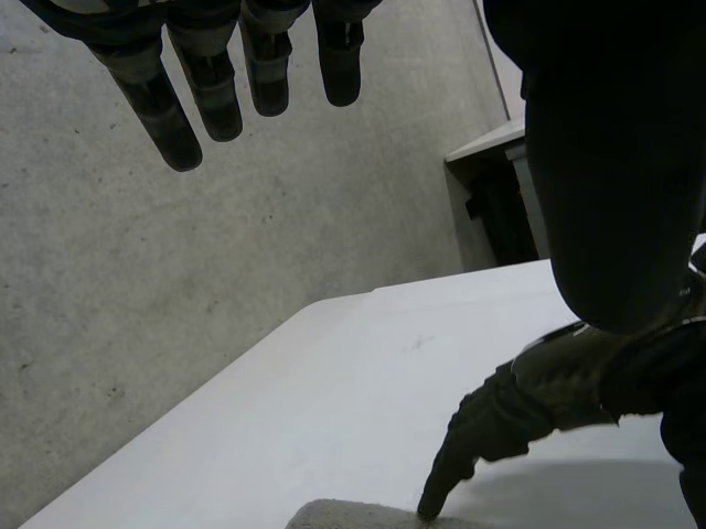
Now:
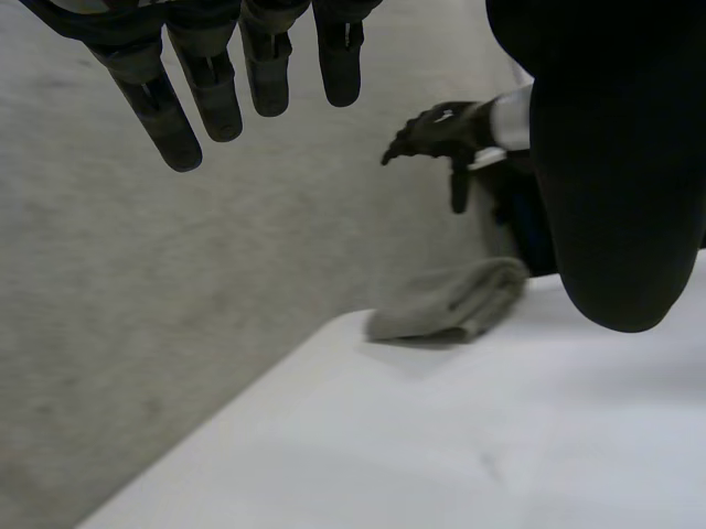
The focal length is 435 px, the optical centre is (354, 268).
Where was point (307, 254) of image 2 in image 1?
[279, 239]
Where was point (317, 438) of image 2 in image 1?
[284, 424]
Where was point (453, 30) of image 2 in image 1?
[433, 20]
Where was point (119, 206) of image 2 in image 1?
[82, 183]
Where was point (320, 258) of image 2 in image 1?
[292, 244]
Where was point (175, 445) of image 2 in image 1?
[139, 432]
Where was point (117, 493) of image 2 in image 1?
[75, 481]
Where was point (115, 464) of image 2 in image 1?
[73, 451]
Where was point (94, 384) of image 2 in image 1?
[51, 368]
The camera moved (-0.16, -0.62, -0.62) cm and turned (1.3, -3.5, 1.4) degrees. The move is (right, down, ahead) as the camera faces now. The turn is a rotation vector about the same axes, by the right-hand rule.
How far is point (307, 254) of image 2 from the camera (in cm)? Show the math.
Match in image 1: (279, 239)
Lens distortion: small
With the camera's turn undone = (279, 239) rotated by (-1.3, 3.5, -1.4) degrees = (306, 251)
Shift in y = 251 - 254 = -3 px, too small to triangulate
Depth by eye ≈ 95.5 cm
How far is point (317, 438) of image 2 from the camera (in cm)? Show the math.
Match in image 1: (284, 424)
Lens distortion: small
With the camera's turn undone = (284, 424) rotated by (-1.3, 3.5, -1.4) degrees = (314, 435)
Shift in x = 314 - 317 = -3 px, too small to triangulate
Depth by eye ≈ 50.8 cm
